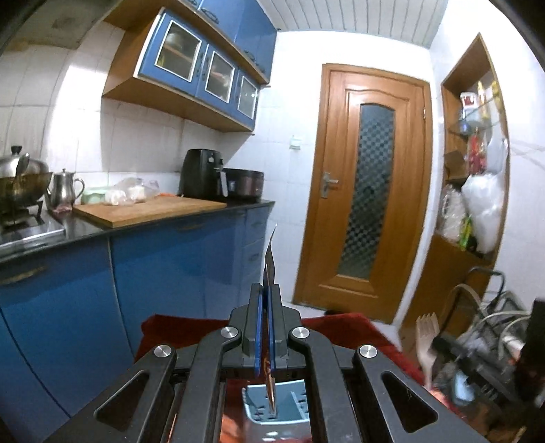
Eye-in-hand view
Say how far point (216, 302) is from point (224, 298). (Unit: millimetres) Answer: The distance is about 80 mm.
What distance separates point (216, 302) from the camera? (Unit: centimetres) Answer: 108.5 cm from the camera.
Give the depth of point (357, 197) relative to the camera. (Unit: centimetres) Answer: 141.2 cm or so.
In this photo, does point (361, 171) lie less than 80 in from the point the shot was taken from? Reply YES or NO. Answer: YES
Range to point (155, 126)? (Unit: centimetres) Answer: Roughly 102.6 cm from the viewpoint.
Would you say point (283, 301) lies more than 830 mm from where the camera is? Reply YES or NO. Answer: YES
